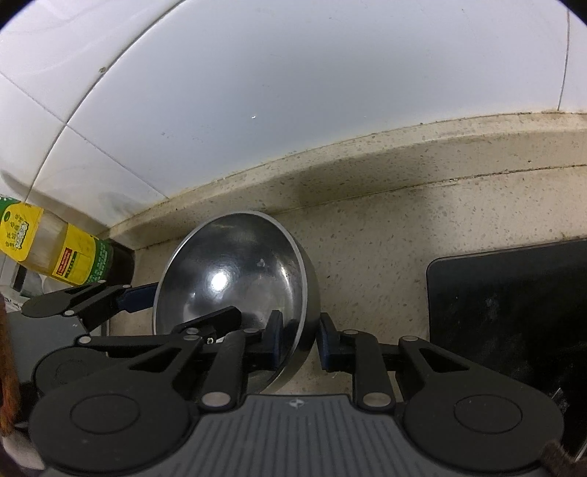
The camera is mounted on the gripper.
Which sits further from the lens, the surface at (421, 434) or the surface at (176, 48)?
surface at (176, 48)
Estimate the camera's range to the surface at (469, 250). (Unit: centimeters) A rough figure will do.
14
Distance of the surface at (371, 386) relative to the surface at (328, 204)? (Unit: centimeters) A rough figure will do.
16
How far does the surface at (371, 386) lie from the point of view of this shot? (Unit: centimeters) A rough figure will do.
6
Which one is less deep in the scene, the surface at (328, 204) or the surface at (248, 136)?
surface at (248, 136)
